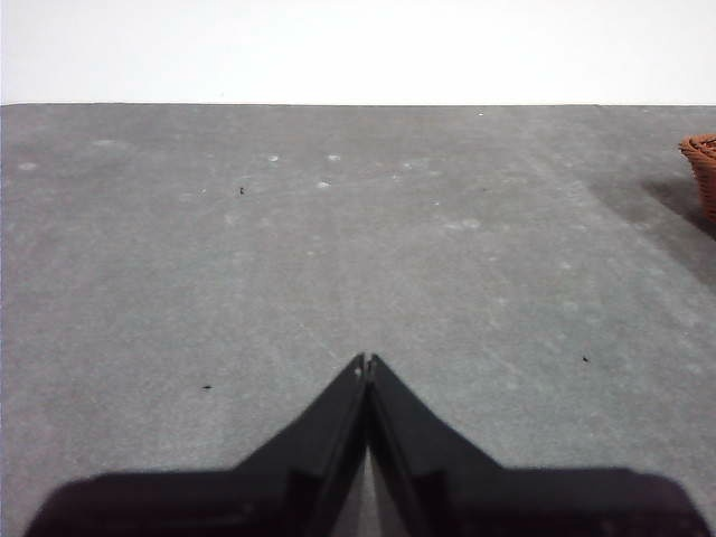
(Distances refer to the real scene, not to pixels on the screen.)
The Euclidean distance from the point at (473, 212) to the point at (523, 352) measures 184 millimetres.
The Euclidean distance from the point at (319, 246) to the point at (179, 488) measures 344 millimetres.
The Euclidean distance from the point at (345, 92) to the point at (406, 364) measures 504 millimetres.
